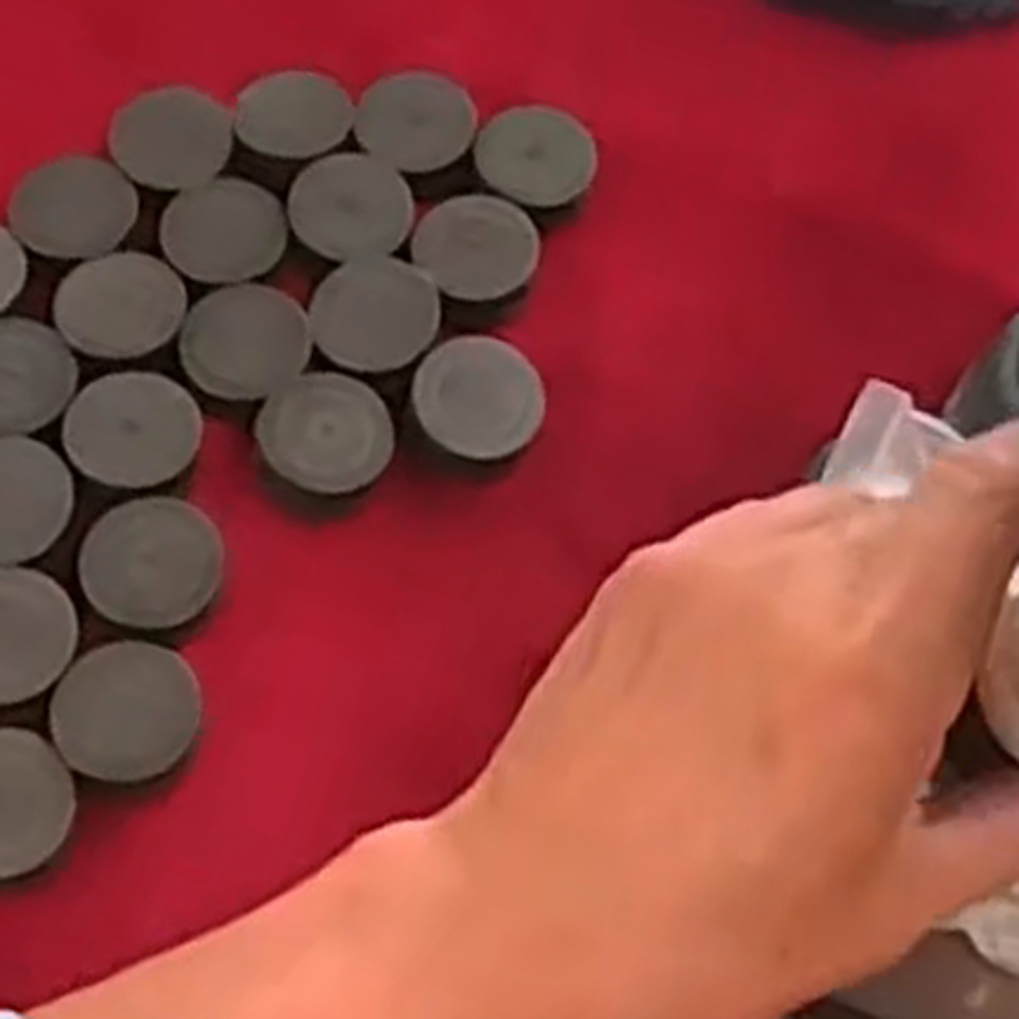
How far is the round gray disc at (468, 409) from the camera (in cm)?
43.9
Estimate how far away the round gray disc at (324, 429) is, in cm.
42.9
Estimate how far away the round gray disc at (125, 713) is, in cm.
39.4
